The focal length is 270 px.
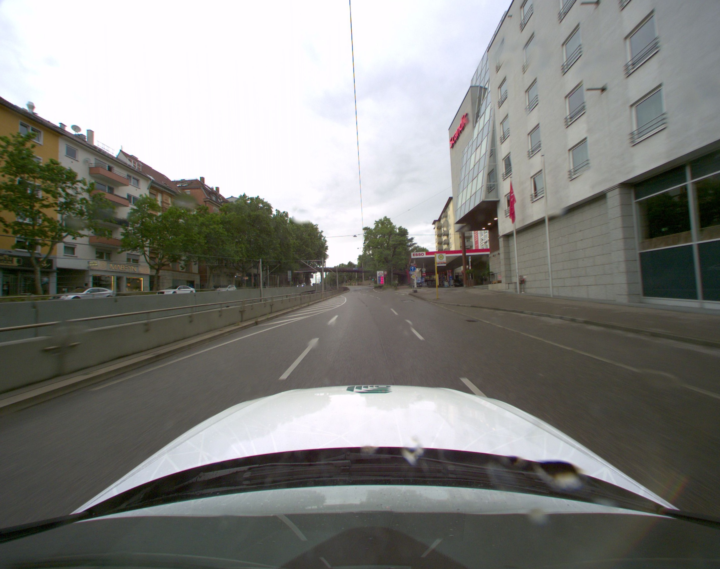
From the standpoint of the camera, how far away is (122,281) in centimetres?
3571

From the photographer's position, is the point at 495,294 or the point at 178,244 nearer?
the point at 495,294

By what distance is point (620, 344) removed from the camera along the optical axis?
6.02 metres

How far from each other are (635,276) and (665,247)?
4.76 feet

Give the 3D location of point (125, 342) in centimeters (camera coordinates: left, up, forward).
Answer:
(496, -122, 559)

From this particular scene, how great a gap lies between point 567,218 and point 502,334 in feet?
37.4

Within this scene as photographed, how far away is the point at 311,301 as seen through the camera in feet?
80.9

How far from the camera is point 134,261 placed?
125 feet

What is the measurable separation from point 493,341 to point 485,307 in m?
7.72

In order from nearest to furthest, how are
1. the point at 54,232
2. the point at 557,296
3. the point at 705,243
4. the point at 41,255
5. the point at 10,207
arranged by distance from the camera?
1. the point at 705,243
2. the point at 557,296
3. the point at 10,207
4. the point at 54,232
5. the point at 41,255

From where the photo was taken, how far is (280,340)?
751cm

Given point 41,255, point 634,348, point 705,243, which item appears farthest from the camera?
point 41,255

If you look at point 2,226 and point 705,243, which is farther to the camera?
point 2,226

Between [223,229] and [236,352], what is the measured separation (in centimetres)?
4119

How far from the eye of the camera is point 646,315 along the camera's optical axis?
827 cm

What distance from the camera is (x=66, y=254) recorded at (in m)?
29.6

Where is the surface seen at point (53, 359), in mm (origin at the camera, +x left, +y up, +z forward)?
(4977, -1206, 4302)

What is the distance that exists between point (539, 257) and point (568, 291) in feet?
10.3

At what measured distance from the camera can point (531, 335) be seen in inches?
293

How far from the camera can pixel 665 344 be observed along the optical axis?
5.80 m

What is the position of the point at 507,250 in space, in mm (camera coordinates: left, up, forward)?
(-11038, 2510, 20881)

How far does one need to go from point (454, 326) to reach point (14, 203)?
109ft

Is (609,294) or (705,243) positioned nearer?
(705,243)
